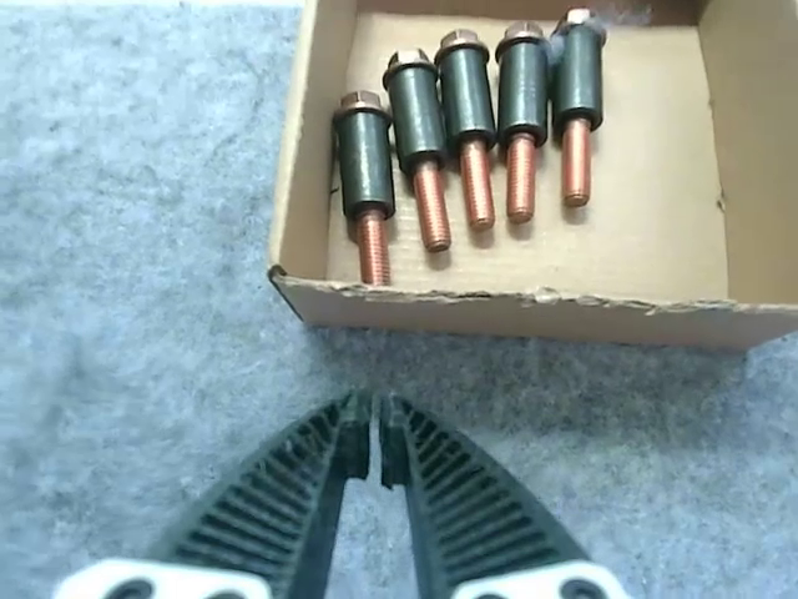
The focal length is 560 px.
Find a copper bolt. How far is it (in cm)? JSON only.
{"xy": [577, 127], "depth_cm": 19.9}
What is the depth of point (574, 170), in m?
0.20
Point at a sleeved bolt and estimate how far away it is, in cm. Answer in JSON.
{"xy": [362, 121], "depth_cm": 19.2}
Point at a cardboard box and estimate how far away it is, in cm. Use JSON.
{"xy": [680, 255], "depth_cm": 19.6}
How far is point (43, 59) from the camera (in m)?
0.22
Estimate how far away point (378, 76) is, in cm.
21.8
